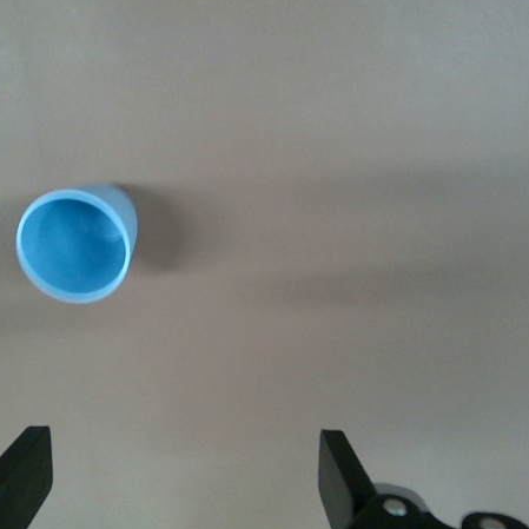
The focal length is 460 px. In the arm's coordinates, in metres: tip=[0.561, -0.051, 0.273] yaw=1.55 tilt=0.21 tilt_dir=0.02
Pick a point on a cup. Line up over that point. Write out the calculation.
Cup: at (77, 235)
Where the gripper would land: (202, 242)
Gap right in the image ≈ -0.110 m
Gap up in the image ≈ 0.012 m
Image right, in the arm's axes = (cos(yaw), sin(yaw)) = (cos(1.55), sin(1.55)) = (0.021, 1.000)
Image up, in the arm's axes = (-sin(yaw), cos(yaw)) = (-1.000, 0.021)
Move = gap right × image right + gap up × image up = -0.110 × (0.021, 1.000) + 0.012 × (-1.000, 0.021) = (-0.014, -0.110) m
Goal = tip + move = (0.561, -0.051) + (-0.014, -0.110) = (0.547, -0.161) m
Distance to move = √((-0.014)² + (-0.110)²) = 0.111 m
Lined up already (within 0.02 m)? 0.111 ≥ 0.02, so no
